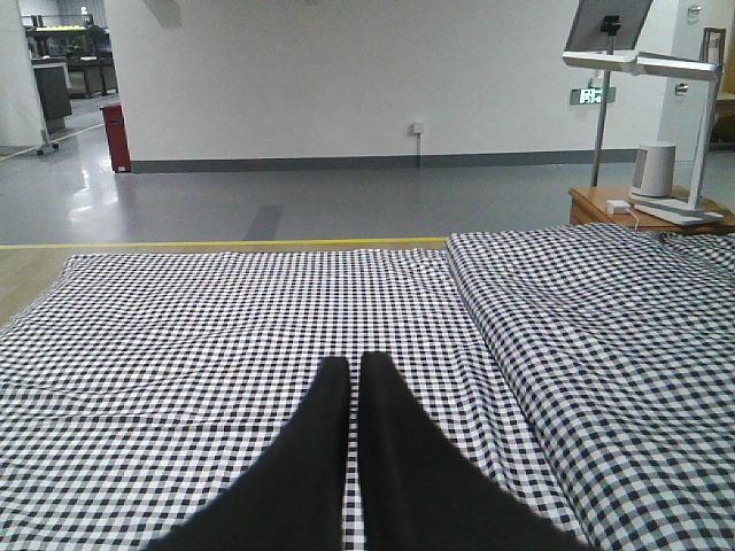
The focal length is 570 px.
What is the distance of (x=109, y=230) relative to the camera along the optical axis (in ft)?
11.164

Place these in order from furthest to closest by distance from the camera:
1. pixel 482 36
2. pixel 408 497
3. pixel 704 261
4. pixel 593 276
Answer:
1. pixel 482 36
2. pixel 704 261
3. pixel 593 276
4. pixel 408 497

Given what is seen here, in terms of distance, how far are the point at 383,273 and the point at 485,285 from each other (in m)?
0.284

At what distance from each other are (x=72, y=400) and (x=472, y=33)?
404.6 cm

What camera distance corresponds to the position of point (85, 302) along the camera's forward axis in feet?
4.162

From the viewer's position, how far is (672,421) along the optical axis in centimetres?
71.2

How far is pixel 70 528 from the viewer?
0.669m

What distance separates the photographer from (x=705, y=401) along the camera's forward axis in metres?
0.740

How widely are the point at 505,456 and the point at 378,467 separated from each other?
75.8 cm

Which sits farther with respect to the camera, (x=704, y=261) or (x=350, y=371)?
(x=704, y=261)

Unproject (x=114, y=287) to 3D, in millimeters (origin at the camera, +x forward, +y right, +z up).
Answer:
(1341, -561, -84)

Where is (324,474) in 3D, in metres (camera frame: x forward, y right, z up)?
(0.074, -0.004, -0.029)

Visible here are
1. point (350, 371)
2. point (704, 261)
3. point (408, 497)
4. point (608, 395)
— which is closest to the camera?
point (408, 497)

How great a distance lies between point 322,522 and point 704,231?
184.8cm

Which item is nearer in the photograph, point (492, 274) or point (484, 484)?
point (484, 484)

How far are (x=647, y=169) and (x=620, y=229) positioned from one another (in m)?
0.599

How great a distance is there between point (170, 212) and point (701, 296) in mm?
3230

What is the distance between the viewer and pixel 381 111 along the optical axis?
4.487 m

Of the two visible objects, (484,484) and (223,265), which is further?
(223,265)

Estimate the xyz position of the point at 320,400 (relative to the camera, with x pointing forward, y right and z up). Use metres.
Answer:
(0.096, -0.006, -0.025)

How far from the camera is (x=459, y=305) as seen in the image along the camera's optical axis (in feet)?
3.903

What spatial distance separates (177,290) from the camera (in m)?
1.316

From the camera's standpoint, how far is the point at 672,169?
1.840 meters
